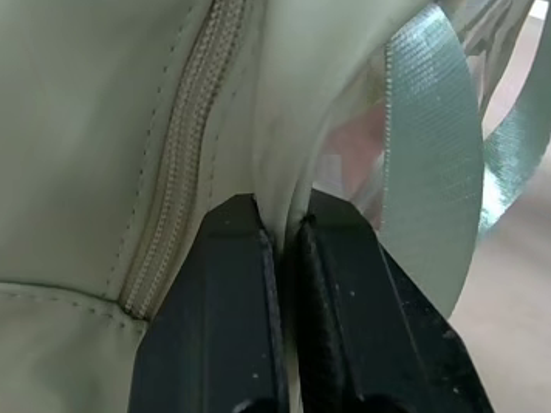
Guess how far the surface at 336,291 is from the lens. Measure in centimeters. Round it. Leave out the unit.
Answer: 7
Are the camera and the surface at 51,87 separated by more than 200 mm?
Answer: No.
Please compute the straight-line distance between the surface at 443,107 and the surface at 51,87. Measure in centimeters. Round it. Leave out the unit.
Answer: 7
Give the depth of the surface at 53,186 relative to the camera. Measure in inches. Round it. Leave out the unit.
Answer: 4
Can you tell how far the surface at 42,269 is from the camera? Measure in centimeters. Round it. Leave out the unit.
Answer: 12
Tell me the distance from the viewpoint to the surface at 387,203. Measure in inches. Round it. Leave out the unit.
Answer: 5
